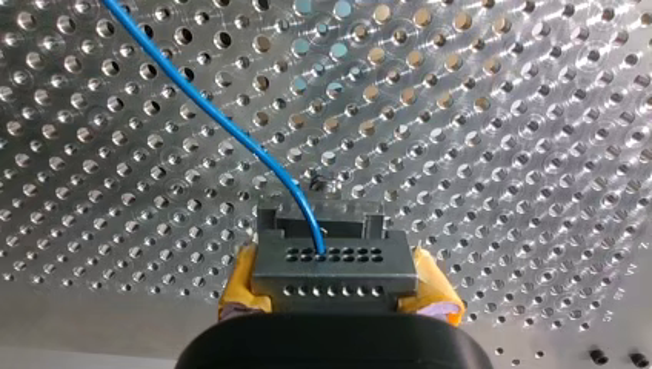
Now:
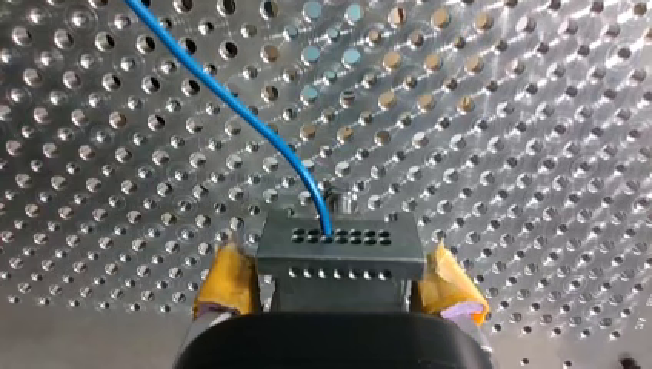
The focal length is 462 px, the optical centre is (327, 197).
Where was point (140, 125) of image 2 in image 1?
[137, 110]
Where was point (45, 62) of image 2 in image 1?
[47, 46]
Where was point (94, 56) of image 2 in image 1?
[95, 42]
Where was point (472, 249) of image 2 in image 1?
[450, 240]
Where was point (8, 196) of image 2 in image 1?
[7, 175]
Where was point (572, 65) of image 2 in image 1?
[545, 65]
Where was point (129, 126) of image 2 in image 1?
[126, 111]
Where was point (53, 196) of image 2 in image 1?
[50, 176]
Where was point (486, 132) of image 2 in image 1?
[464, 127]
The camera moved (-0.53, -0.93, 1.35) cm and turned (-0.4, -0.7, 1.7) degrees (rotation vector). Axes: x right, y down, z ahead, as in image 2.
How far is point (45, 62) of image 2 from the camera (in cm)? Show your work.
Match in image 1: (47, 46)
Lens distortion: small
With the camera's turn undone = (47, 46) rotated by (0.4, 0.7, -1.7) degrees = (50, 52)
Parallax in y = 52 - 62 = -10 px
Pixels from centre = 52 - 197 = -145 px
Depth = (focal length * move down - pixels from centre * move ahead) / parallax = (462 * (-0.93) - (-145) * 1.35) / (-10) = (-429.66 - (-195.75)) / (-10) = -233.91 / (-10) = 23.4 cm
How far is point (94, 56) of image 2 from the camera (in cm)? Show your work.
Match in image 1: (95, 42)
Lens distortion: small
With the camera's turn undone = (95, 42) rotated by (0.4, 0.7, -1.7) degrees = (97, 46)
Parallax in y = 46 - 56 = -10 px
Pixels from centre = 46 - 197 = -151 px
Depth = (focal length * move down - pixels from centre * move ahead) / parallax = (462 * (-0.93) - (-151) * 1.35) / (-10) = (-429.66 - (-203.85)) / (-10) = -225.81 / (-10) = 22.6 cm
